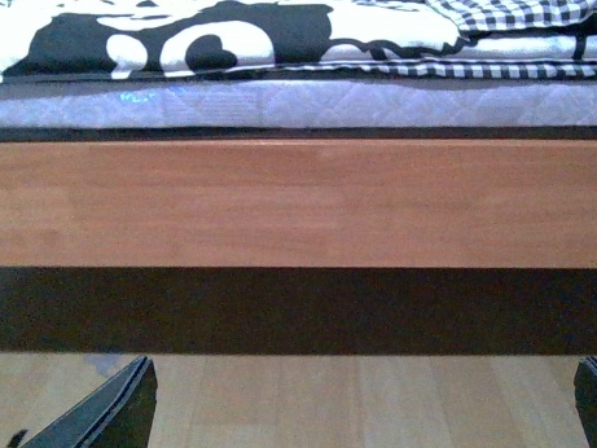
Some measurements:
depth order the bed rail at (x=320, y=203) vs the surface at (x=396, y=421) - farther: the surface at (x=396, y=421)
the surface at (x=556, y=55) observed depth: 597 millimetres
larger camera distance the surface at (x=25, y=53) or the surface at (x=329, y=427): the surface at (x=329, y=427)
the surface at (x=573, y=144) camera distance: 595 millimetres
